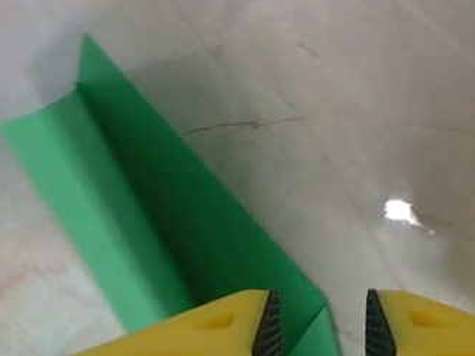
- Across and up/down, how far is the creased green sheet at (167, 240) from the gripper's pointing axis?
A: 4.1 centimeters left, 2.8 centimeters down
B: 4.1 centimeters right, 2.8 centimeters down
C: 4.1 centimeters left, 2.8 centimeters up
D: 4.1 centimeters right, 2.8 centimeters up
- A
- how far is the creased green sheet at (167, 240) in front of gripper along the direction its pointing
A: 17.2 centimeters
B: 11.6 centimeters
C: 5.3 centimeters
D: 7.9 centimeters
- C
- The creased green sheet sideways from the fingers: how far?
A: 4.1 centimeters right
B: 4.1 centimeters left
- B
